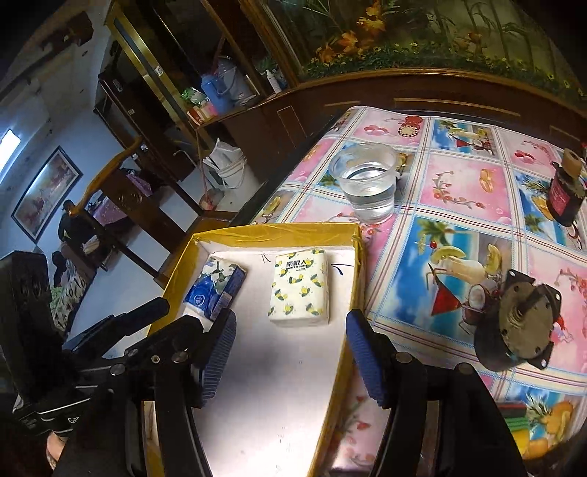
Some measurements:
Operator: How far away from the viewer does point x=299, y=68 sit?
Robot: 1.029m
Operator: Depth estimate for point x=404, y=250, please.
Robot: 0.222m
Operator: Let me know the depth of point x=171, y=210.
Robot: 2.735m
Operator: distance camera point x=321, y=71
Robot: 0.974m
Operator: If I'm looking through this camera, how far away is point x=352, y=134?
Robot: 0.381m
